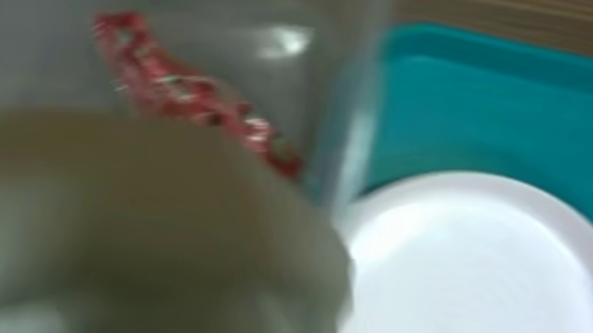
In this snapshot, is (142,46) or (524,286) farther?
(524,286)

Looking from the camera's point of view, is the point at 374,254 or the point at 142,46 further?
the point at 374,254

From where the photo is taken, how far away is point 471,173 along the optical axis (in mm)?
299

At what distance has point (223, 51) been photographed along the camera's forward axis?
310mm

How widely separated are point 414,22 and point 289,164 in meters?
0.11

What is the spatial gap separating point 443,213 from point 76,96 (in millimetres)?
219

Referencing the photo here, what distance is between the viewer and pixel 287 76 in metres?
0.31

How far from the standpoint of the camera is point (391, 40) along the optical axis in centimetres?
31.4

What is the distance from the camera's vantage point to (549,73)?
12.68 inches

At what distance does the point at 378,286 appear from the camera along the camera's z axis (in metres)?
0.31

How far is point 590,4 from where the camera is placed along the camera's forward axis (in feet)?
1.11

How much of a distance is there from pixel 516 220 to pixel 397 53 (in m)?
0.11

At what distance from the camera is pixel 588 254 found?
0.31 metres

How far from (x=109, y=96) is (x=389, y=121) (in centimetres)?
16.2

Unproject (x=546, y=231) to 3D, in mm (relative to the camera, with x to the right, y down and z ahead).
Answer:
(133, 36, 309)

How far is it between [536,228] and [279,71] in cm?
16.5

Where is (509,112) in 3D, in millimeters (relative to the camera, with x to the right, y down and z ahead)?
(119, -30, 325)

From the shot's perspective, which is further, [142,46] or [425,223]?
[425,223]

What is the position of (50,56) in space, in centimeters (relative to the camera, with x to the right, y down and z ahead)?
(-14.5, -6.5, 29.9)

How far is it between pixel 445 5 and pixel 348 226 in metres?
0.14

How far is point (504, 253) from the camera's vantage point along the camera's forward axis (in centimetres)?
31.4
